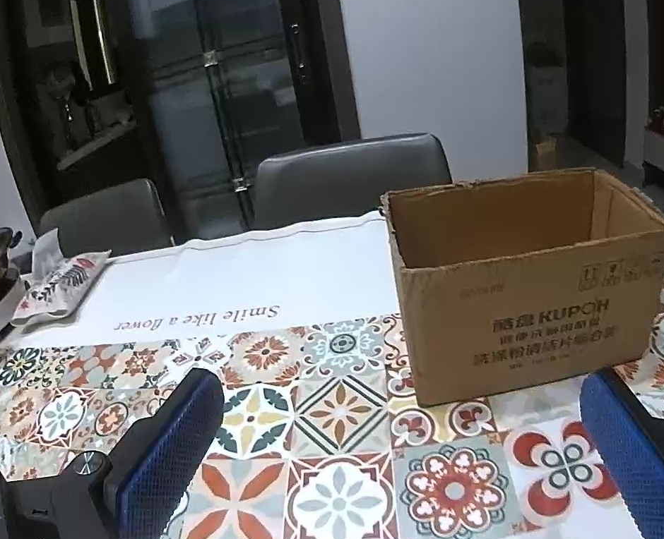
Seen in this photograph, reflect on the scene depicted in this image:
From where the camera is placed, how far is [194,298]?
64.0cm

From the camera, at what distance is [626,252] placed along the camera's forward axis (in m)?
0.276

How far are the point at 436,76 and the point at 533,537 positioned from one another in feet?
4.544

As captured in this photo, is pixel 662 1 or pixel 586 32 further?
pixel 586 32

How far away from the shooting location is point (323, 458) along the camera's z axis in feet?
1.164

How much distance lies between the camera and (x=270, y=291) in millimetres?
611

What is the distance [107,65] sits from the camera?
3.209 metres

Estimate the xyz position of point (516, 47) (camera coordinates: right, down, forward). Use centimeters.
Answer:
(60.3, -75.8, 123.8)

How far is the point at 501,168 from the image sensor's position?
4.823 ft

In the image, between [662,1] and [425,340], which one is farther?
[662,1]

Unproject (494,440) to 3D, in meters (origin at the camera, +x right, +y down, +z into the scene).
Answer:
(0.131, 0.146, 0.326)

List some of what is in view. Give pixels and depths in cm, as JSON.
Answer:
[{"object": "snack bag", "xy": [58, 288], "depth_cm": 65.1}, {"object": "cardboard box", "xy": [531, 292], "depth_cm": 29.9}, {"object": "patterned tablecloth", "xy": [337, 405], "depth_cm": 40.4}]

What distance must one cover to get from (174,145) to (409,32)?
3.260 ft

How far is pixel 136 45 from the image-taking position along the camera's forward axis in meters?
1.404

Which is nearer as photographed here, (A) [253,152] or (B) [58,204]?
(A) [253,152]

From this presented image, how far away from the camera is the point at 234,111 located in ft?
5.049

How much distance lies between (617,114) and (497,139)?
1724 millimetres

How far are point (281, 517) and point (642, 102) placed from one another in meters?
2.794
